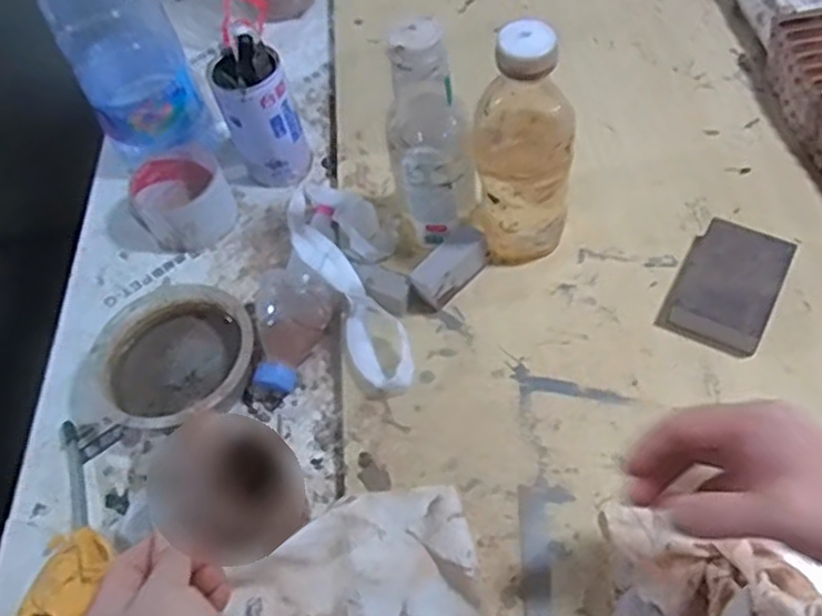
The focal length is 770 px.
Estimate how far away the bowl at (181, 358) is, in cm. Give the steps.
Edge pixels: (89, 358), (252, 358)
True size: about 12.8 cm
Apparent size = 252 - 89 = 163 px
Depth = focal length * true size / apparent size = 770 * 12.8 / 163 = 60.5 cm
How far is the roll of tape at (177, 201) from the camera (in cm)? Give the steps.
Edge pixels: (130, 201), (236, 201)
True size: about 9.8 cm
Apparent size = 236 - 130 = 106 px
Depth = focal length * true size / apparent size = 770 * 9.8 / 106 = 71.2 cm
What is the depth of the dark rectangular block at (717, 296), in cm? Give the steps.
Edge pixels: (751, 228), (706, 344)
True size: about 9.7 cm
Apparent size = sqrt((751 - 706)^2 + (344 - 228)^2) = 124 px
Depth = focal length * true size / apparent size = 770 * 9.7 / 124 = 60.2 cm
